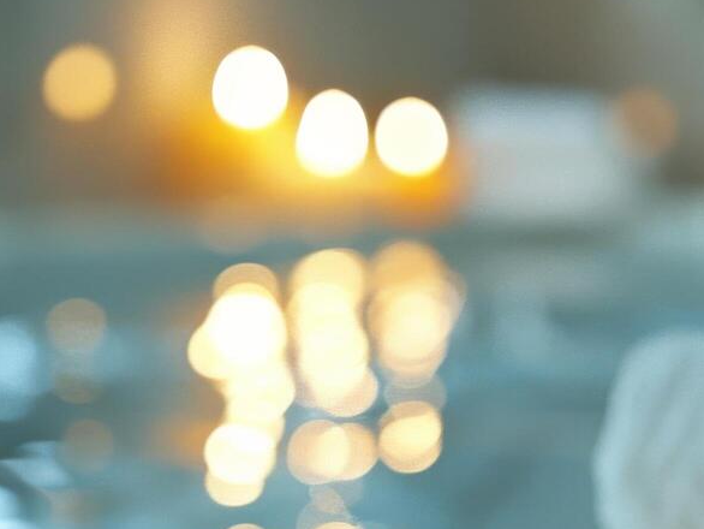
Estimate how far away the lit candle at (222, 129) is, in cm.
397.7
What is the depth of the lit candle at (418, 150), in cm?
407.0
